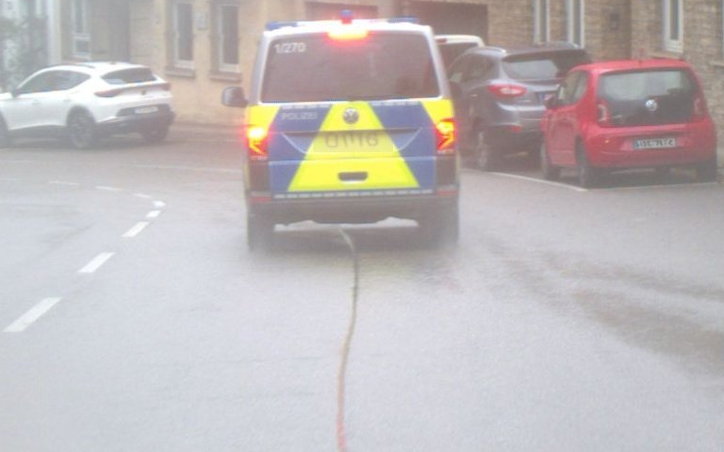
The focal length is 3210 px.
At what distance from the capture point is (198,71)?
61271 millimetres

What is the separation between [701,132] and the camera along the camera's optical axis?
124 ft

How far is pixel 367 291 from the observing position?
22.4 metres

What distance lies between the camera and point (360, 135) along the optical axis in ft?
87.1

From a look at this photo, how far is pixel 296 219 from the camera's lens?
2669 cm

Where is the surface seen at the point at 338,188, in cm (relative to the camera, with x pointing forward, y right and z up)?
(2664, -20, 31)

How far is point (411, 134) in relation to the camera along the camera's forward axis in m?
26.7

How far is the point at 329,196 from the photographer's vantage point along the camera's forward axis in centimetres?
2661

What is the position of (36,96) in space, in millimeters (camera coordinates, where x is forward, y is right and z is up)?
(58801, -5989, 2373)

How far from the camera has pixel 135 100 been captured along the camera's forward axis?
56784 millimetres

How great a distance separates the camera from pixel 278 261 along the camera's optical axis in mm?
26010
